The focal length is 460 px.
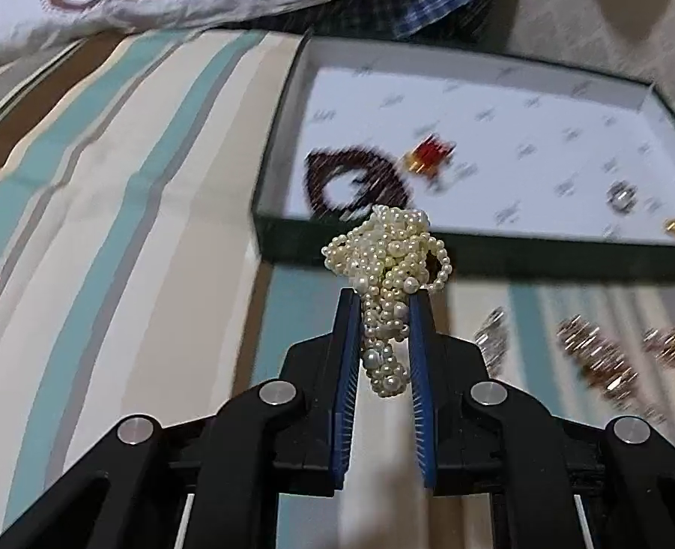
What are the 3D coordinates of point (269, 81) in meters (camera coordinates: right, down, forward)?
(-0.058, -0.154, 0.349)

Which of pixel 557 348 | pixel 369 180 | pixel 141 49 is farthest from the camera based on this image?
pixel 141 49

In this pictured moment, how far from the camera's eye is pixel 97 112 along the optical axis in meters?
0.31

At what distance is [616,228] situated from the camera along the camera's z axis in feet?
0.88

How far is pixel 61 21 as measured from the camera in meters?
0.41

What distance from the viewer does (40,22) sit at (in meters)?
0.40

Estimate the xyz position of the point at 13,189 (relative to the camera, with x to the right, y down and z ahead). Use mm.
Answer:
(-223, -45, 255)

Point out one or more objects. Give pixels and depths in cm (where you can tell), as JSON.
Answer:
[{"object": "green tray", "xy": [536, 249], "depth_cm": 22.1}, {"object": "striped bedspread", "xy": [34, 247], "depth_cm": 22.9}, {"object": "dark bead bracelet", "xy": [344, 180]}, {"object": "bunched pearl necklace", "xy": [389, 266]}]

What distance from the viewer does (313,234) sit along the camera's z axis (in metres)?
0.22

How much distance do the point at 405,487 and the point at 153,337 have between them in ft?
0.43

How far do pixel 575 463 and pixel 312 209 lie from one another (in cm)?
21.5

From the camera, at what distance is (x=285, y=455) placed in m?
0.07

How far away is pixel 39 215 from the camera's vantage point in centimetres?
24.4

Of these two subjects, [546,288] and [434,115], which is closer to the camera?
[546,288]

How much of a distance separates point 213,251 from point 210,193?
0.04 metres

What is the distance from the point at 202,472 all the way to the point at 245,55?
395 millimetres

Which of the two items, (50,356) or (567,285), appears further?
(567,285)

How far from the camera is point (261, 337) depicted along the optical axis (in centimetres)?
21.4
